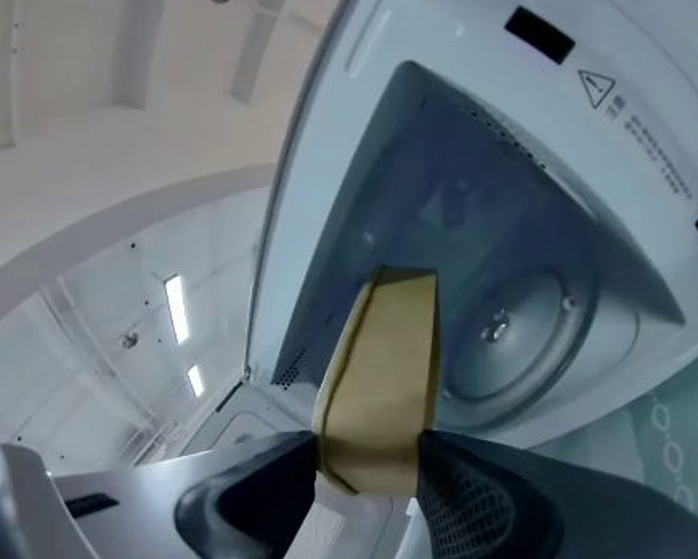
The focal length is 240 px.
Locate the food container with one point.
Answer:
(379, 371)

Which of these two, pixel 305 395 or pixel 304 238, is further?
pixel 305 395

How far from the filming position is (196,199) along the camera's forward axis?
1393 mm

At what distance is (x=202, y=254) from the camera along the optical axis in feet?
12.894

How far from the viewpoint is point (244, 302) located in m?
6.138

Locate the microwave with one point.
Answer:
[629, 146]

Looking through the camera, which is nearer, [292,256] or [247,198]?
[292,256]

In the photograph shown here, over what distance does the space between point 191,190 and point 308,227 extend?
159.1 cm

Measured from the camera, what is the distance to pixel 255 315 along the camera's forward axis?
188mm

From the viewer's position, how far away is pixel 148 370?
3.658 metres

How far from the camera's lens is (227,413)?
0.715ft

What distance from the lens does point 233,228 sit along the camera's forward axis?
4345 millimetres

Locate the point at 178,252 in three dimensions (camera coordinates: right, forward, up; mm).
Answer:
(-2606, 3373, 458)

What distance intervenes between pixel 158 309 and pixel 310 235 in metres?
4.538

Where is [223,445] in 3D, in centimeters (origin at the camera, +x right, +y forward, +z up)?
(-13.1, 19.8, -16.3)

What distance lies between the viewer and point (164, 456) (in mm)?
3697

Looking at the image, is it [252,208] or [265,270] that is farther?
[252,208]

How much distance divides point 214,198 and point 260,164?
0.451 metres

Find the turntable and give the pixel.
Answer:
(509, 326)

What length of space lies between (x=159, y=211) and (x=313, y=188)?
60.08 inches
